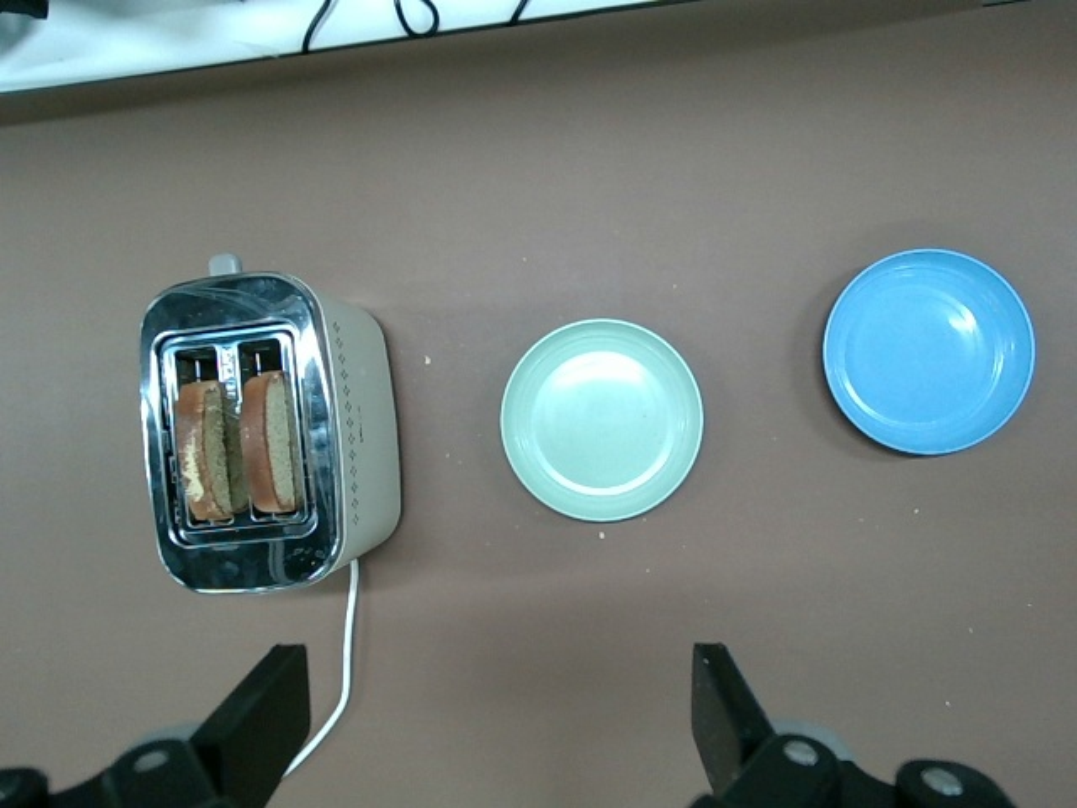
[request] Can I get the width of the blue plate? Round it.
[reply] For the blue plate, the width is 20 cm.
